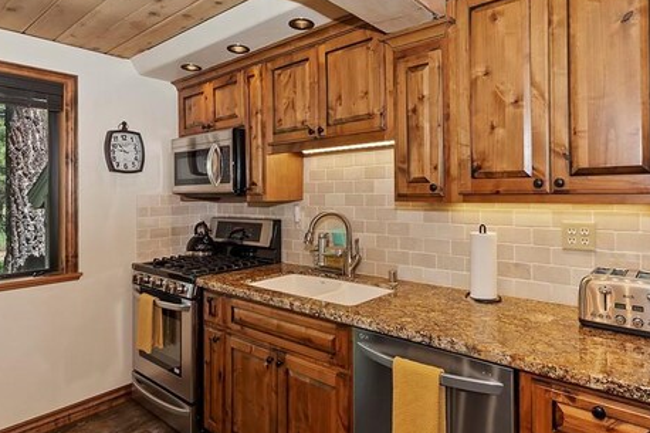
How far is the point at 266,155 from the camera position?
2.58 metres

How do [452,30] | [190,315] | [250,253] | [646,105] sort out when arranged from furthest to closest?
[250,253]
[190,315]
[452,30]
[646,105]

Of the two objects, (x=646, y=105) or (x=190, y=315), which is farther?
(x=190, y=315)

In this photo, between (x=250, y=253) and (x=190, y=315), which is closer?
(x=190, y=315)

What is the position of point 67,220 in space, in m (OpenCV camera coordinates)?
(-1.64, 0.01, 2.83)

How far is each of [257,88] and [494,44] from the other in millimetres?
1520

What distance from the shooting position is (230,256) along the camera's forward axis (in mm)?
3170

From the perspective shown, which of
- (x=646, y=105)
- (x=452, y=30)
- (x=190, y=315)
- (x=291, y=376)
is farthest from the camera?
(x=190, y=315)

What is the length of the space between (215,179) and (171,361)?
115 cm

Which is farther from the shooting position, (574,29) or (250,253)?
(250,253)

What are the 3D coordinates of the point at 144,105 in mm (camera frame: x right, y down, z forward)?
(-1322, -830, 3137)

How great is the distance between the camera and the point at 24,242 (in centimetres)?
282

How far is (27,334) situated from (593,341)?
3031 mm

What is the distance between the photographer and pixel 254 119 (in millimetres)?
2598

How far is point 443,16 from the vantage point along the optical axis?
161 centimetres

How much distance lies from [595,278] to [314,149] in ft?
5.01

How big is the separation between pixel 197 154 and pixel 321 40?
1251 mm

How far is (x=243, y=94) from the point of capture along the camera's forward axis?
267 centimetres

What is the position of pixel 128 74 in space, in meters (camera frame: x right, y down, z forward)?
(-1.40, -1.03, 3.06)

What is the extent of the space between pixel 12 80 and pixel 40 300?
1347 mm

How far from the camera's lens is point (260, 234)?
9.80 ft

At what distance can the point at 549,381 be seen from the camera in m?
1.15

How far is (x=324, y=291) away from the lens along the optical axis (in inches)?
93.4
